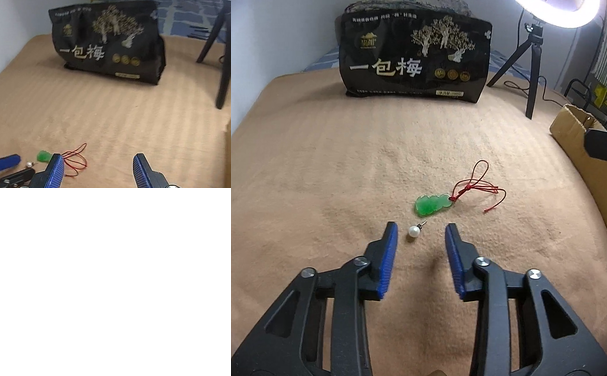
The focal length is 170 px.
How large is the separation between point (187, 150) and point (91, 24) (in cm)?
26.2

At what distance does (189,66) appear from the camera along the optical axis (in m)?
0.334

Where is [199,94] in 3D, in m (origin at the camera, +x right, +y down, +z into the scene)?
(0.148, -0.002, 0.273)

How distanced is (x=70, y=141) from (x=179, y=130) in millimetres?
162

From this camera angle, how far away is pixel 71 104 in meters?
0.300

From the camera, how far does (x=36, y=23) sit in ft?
1.886

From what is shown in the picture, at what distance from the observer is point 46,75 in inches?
15.25

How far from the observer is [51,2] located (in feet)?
2.019

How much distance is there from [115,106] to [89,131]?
63 mm

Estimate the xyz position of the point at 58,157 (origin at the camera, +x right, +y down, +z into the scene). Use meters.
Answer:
(-0.038, 0.042, 0.103)

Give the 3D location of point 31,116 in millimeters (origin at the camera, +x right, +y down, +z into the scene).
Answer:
(-160, 40, 294)

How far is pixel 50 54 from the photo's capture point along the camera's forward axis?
47.0 centimetres

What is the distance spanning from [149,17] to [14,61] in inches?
18.20

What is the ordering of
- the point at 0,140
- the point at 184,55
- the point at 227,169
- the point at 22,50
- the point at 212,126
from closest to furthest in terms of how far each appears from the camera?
the point at 227,169
the point at 212,126
the point at 0,140
the point at 184,55
the point at 22,50

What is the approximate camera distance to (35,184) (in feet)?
0.238

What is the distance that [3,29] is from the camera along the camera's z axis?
0.450 metres

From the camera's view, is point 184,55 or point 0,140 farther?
point 184,55

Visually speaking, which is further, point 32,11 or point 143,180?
point 32,11

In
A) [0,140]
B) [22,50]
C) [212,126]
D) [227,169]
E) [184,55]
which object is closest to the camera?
[227,169]

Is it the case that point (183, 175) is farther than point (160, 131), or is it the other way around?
point (160, 131)

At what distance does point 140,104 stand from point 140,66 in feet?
0.213

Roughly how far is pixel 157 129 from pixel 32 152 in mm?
196

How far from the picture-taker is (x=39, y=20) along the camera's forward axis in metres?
0.583
